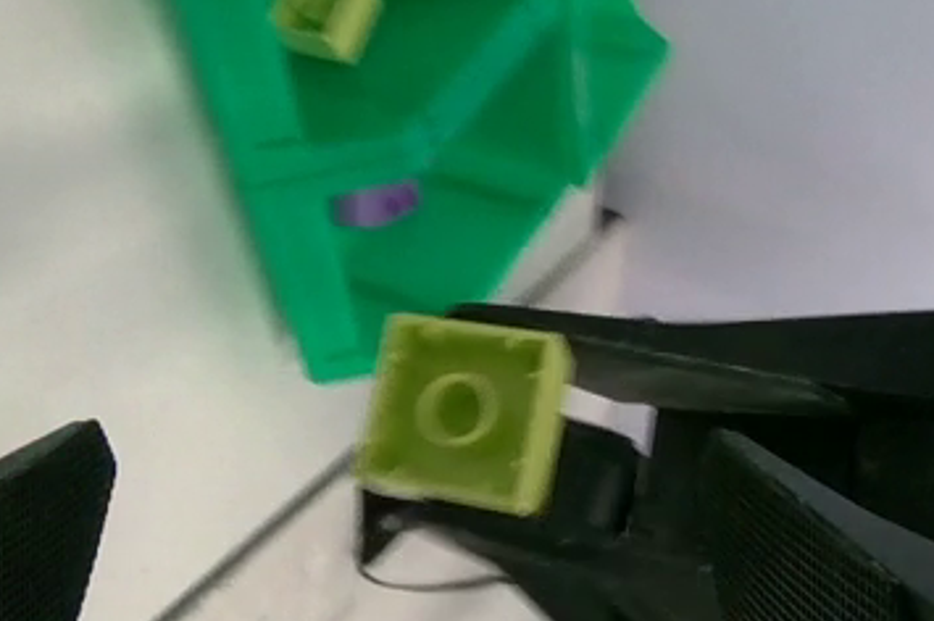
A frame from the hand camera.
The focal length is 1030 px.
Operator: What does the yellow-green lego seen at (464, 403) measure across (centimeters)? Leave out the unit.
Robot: 3.3
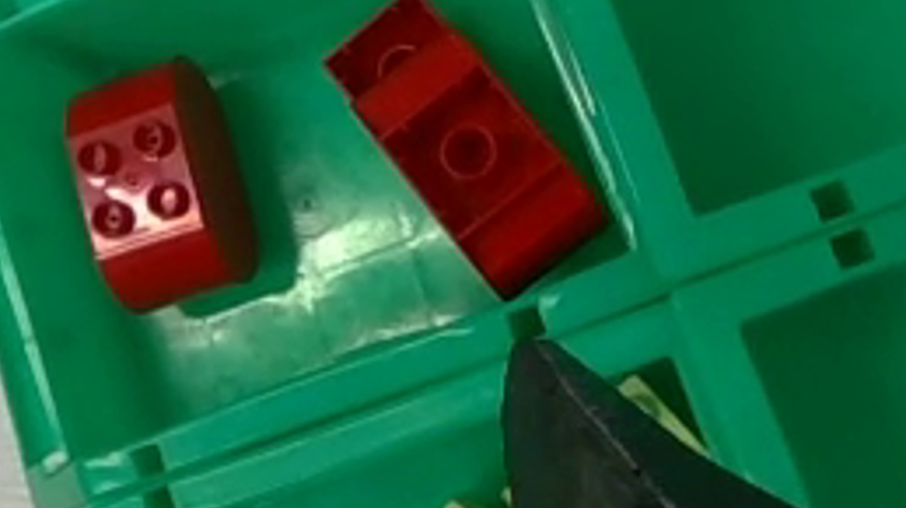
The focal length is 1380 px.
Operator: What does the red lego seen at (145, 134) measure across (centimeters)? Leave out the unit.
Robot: 4.3
